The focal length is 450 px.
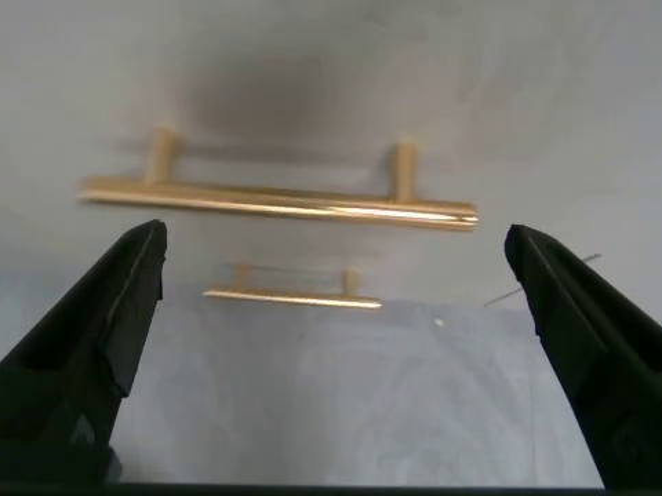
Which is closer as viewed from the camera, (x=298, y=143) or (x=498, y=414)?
(x=298, y=143)

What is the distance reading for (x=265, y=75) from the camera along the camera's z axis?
0.168 metres

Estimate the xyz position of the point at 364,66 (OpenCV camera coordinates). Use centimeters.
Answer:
(1.2, -6.6, 16.4)

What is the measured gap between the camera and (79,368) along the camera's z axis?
7.8 cm

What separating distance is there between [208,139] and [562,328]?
0.169 meters

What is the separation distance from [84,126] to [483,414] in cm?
55.0

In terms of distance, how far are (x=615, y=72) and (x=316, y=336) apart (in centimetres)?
48.0

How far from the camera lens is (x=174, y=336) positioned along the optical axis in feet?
1.901

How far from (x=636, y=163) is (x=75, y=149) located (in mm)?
279

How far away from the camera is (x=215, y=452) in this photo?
541 mm

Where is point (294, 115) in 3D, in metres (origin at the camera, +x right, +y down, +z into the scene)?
(-0.016, -0.057, 0.194)

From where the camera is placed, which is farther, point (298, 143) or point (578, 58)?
point (298, 143)

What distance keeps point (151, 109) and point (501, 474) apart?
56.5cm

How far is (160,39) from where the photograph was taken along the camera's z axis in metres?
0.151

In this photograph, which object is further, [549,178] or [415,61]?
[549,178]

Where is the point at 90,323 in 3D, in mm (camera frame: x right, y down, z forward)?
(-49, 15, 88)

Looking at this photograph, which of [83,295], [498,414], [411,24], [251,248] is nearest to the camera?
[83,295]

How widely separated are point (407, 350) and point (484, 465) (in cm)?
16.0

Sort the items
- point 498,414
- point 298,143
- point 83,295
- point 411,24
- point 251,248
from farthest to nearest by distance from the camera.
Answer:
1. point 498,414
2. point 251,248
3. point 298,143
4. point 411,24
5. point 83,295

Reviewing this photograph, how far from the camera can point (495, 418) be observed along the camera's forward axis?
577mm

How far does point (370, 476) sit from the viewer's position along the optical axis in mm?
546

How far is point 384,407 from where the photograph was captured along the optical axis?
1.872 feet

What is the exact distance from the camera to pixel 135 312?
104 millimetres
